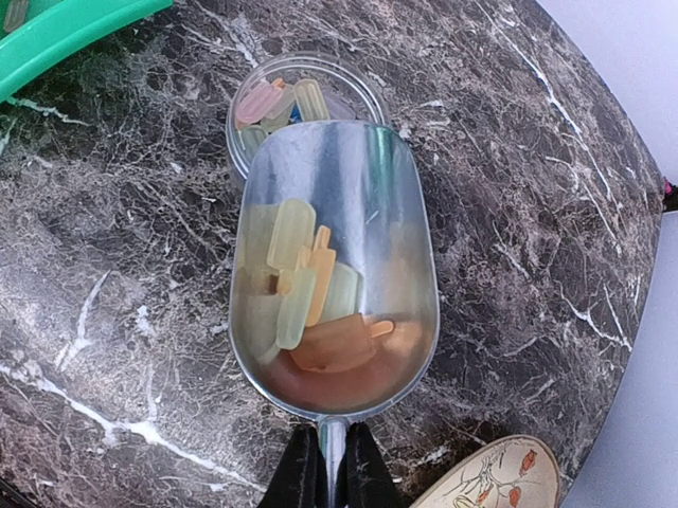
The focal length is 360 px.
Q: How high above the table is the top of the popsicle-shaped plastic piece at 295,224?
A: It reaches 110 mm.
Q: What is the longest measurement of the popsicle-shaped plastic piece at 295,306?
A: around 25 mm
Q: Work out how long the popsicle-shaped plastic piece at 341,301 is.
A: Around 16 mm, longest side.
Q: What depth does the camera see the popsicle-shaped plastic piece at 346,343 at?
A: Roughly 103 mm from the viewpoint.
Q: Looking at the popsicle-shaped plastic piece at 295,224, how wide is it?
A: I'd estimate 13 mm.
